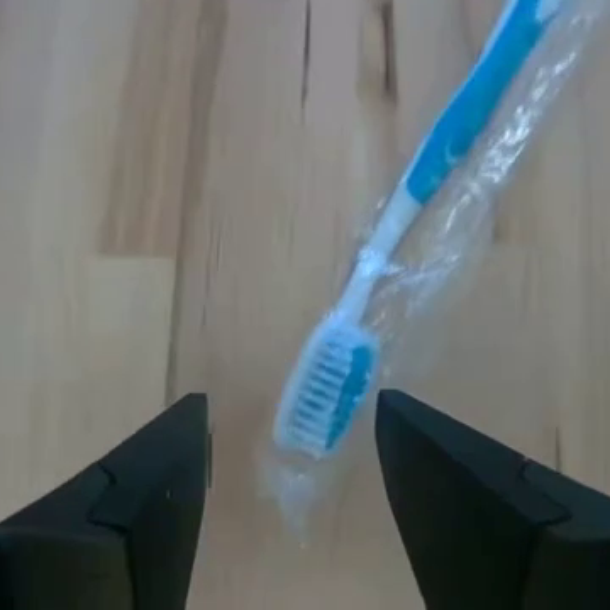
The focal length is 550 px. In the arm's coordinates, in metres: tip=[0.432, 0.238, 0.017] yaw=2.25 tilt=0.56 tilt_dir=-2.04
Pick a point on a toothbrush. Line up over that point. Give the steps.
Toothbrush: pixel (329, 382)
Where the gripper would land: (308, 405)
Offset right in the image ≈ 0.005 m
Offset up in the image ≈ 0.005 m
Image right, in the arm's axes = (cos(yaw), sin(yaw)) = (cos(2.25), sin(2.25)) = (-0.628, 0.778)
Image up, in the arm's axes = (-sin(yaw), cos(yaw)) = (-0.778, -0.628)
Move = offset right × image right + offset up × image up = 0.005 × (-0.628, 0.778) + 0.005 × (-0.778, -0.628) = (-0.007, 0.001) m
New position = tip + move = (0.432, 0.238) + (-0.007, 0.001) = (0.425, 0.239) m
Length of the move = √((-0.007)² + 0.001²) = 0.007 m
Lined up before the move (within 0.02 m)? 0.007 < 0.02, so yes
